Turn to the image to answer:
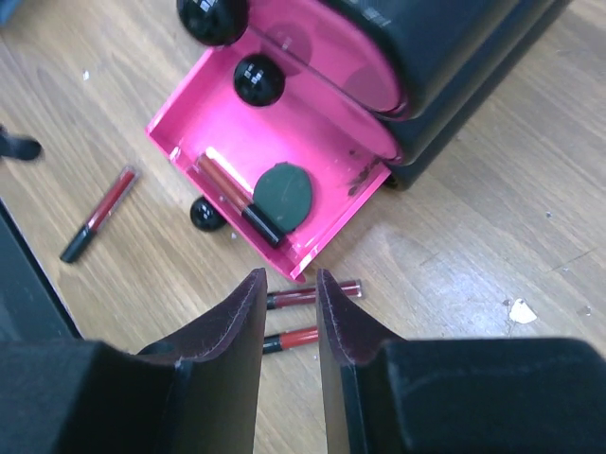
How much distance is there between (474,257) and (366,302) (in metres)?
0.083

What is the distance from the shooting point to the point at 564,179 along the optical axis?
257mm

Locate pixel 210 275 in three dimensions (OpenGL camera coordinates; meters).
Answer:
(-0.078, -0.038, -0.305)

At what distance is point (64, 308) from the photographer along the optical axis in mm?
335

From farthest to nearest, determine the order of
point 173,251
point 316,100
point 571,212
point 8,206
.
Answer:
point 8,206, point 173,251, point 571,212, point 316,100

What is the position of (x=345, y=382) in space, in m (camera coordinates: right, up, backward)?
(0.005, -0.020, -0.047)

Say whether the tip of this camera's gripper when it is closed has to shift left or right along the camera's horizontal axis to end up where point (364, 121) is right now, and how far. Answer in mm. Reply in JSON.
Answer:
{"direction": "right", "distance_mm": 35}

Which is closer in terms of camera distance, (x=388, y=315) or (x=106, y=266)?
(x=388, y=315)

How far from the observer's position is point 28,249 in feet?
1.159

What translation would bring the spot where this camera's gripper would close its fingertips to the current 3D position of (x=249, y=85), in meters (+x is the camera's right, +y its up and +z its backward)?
(-0.026, 0.100, -0.059)

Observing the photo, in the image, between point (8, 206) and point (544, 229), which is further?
point (8, 206)

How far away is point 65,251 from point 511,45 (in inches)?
14.38

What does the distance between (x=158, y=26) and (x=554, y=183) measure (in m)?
0.371

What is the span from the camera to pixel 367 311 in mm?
273

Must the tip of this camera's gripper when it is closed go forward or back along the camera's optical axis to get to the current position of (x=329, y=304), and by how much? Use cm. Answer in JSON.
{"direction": "back", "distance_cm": 4.4}

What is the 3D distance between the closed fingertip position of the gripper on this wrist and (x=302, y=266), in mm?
101

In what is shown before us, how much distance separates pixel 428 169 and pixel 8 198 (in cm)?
39.9

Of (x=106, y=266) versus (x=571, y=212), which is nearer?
(x=571, y=212)

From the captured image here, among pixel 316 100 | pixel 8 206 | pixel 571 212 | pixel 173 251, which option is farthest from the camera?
pixel 8 206

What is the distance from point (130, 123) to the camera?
346 millimetres

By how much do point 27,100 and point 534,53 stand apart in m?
0.470

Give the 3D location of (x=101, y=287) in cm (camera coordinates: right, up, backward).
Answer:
(-18.1, -5.1, -32.7)

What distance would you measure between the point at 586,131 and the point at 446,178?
10.0 centimetres

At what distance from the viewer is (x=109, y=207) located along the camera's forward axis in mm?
327

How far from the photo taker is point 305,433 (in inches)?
10.62

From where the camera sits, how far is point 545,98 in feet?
0.879

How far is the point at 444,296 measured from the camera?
0.263 meters
